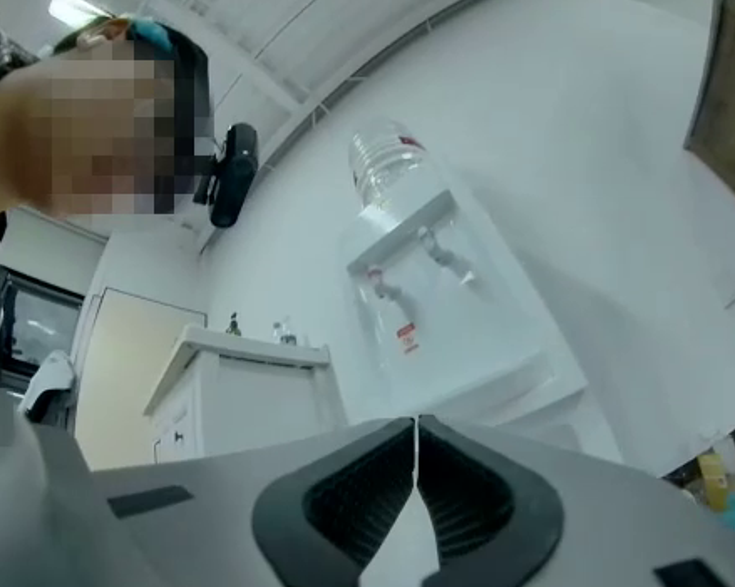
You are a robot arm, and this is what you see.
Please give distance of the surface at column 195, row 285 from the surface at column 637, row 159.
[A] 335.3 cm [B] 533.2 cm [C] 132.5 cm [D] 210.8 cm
[A] 335.3 cm
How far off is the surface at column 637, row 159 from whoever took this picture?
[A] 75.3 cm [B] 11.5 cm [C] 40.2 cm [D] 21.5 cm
[C] 40.2 cm
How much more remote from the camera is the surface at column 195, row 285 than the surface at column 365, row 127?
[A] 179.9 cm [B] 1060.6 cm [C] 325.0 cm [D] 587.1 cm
[A] 179.9 cm
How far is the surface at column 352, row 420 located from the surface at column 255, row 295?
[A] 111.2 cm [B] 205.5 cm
[A] 111.2 cm
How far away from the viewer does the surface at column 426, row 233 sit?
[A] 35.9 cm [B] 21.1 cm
[A] 35.9 cm
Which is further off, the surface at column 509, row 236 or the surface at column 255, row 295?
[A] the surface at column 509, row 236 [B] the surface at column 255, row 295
[B] the surface at column 255, row 295
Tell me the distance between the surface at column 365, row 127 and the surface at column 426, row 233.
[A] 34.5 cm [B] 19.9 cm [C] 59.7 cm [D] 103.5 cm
[C] 59.7 cm
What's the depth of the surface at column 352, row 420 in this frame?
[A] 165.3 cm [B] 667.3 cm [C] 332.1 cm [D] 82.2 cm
[D] 82.2 cm
